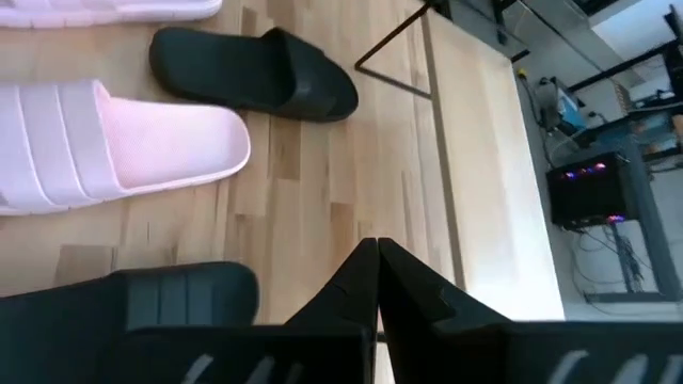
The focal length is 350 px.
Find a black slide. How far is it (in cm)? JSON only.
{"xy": [267, 74], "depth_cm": 41.1}
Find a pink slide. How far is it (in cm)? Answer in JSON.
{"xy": [96, 148], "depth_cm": 26.1}
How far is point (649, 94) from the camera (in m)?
3.241
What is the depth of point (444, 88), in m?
0.415
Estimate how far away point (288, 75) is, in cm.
40.0
